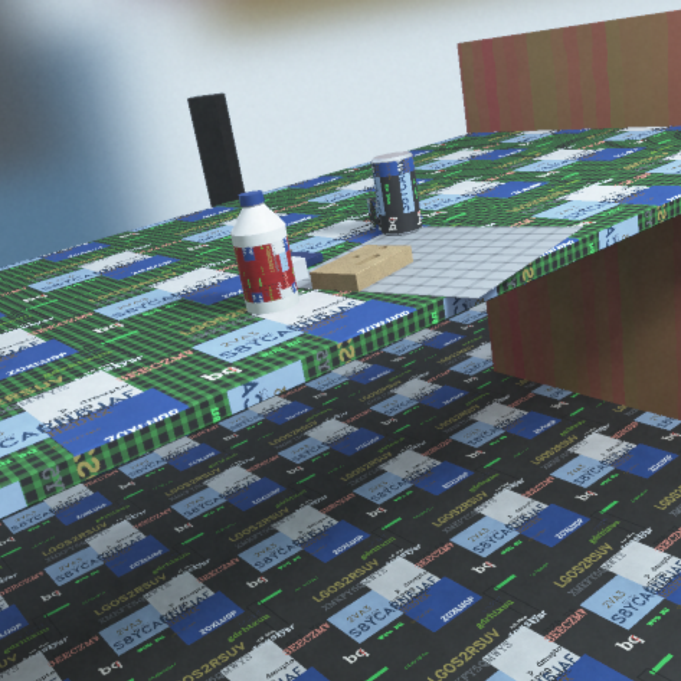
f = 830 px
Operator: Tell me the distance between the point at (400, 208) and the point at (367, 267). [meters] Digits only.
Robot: 0.249
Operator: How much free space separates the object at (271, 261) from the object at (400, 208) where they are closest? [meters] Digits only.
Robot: 0.282
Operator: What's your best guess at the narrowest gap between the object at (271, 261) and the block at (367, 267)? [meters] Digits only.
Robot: 0.031
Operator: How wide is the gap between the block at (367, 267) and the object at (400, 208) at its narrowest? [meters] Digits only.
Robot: 0.128
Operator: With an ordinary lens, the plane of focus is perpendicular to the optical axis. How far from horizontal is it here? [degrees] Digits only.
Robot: 70
